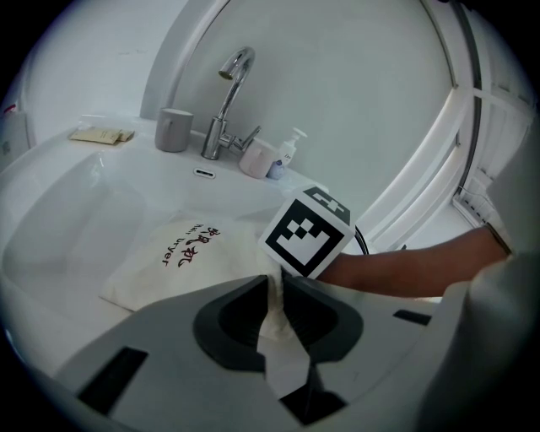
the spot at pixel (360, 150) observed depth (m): 0.605
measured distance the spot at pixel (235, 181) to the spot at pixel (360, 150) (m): 0.725
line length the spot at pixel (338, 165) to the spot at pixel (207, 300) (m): 0.786
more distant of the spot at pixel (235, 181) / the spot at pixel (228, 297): spot at pixel (235, 181)
